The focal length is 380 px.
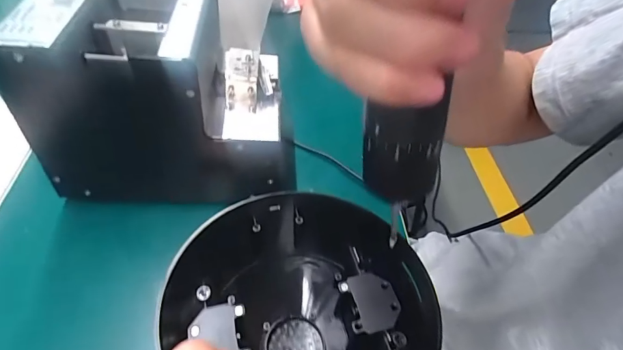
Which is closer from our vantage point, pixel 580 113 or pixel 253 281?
pixel 253 281

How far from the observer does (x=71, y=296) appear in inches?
11.15

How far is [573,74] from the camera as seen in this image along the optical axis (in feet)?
0.882

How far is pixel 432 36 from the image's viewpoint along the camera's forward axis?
0.124 meters

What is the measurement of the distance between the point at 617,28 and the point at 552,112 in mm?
64

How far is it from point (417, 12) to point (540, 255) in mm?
243

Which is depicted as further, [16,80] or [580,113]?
[580,113]

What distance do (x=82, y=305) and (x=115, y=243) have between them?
50 millimetres

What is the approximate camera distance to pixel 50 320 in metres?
0.271

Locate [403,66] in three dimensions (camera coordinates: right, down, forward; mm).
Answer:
(31, -37, 129)

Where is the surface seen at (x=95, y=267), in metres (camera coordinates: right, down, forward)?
(-0.169, 0.072, 0.297)

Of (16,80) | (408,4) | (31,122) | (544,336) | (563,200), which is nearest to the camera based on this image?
(408,4)

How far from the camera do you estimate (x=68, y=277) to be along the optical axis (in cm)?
28.8

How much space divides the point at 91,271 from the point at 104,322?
0.041 meters

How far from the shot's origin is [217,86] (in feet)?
1.091

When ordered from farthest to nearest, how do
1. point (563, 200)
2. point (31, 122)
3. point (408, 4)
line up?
point (563, 200), point (31, 122), point (408, 4)

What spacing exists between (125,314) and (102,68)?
0.181 meters

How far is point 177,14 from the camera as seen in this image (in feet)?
0.903

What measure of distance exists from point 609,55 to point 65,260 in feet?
1.349

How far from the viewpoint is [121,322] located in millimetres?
287

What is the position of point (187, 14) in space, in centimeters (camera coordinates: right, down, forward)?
(-9.1, -11.9, 28.1)

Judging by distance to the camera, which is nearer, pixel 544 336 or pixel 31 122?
pixel 31 122

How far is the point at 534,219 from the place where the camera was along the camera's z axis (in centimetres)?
52.9
